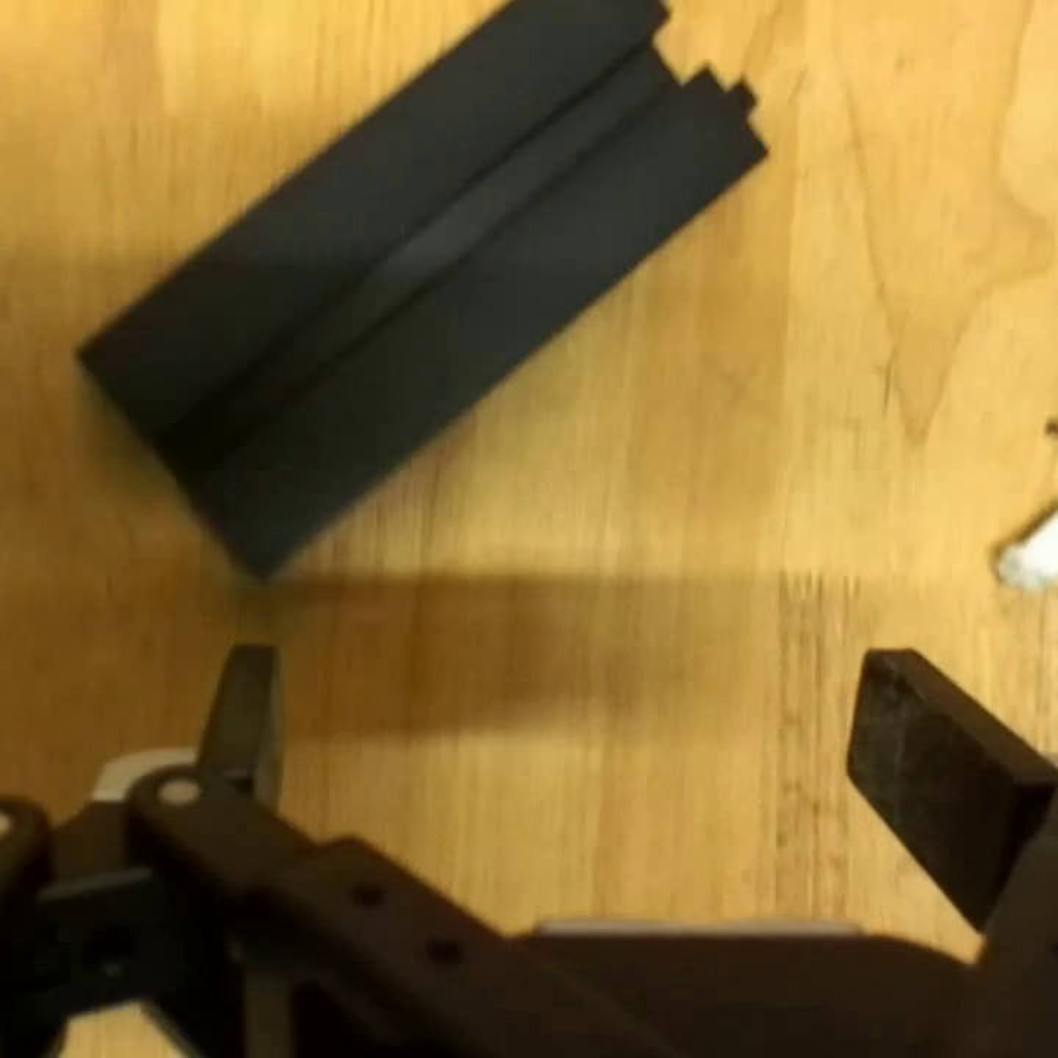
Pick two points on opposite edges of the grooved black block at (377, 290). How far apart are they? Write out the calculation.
Actual size ≈ 14.7 cm
Edge pixels: (169, 465), (657, 57)
Size in the image = sqrt((657 - 169)^2 + (465 - 57)^2) = 636 px
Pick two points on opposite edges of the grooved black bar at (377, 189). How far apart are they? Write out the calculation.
Actual size ≈ 2.5 cm
Edge pixels: (338, 140), (410, 230)
Size in the image = sqrt((410 - 338)^2 + (230 - 140)^2) = 115 px
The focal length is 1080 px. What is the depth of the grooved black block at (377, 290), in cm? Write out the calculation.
Depth = focal length * actual size / size in the image = 1080 * 14.7 / 636 = 25.0 cm
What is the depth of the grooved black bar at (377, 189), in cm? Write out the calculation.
Depth = focal length * actual size / size in the image = 1080 * 2.5 / 115 = 23.5 cm
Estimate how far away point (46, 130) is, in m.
0.242
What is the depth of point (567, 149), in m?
0.246
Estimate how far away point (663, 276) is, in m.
0.262
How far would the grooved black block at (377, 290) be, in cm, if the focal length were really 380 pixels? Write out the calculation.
Depth = focal length * actual size / size in the image = 380 * 14.7 / 636 = 8.8 cm
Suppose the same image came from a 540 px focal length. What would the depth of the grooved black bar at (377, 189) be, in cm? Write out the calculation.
Depth = focal length * actual size / size in the image = 540 * 2.5 / 115 = 11.7 cm
